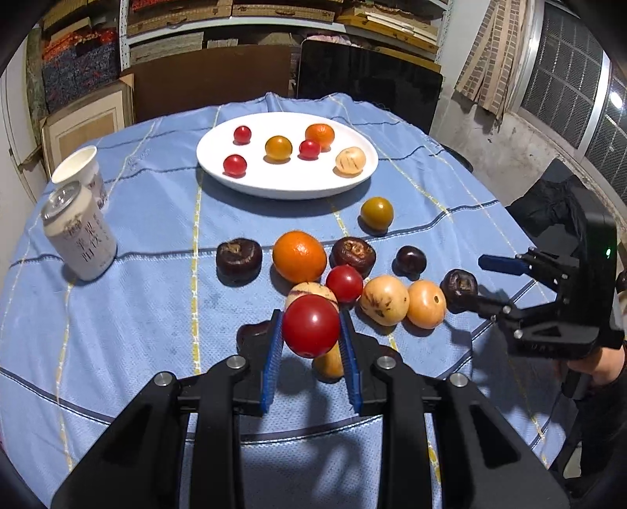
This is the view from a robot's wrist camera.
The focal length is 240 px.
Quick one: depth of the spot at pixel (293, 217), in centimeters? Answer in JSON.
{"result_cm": 26.2}
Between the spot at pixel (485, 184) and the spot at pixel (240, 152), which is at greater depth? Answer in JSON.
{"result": "spot at pixel (485, 184)"}
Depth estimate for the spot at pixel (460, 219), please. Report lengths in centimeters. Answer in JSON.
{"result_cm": 31.0}
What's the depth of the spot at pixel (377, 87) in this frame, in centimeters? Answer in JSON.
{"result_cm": 109.4}
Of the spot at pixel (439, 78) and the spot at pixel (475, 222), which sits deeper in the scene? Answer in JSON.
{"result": "spot at pixel (439, 78)"}
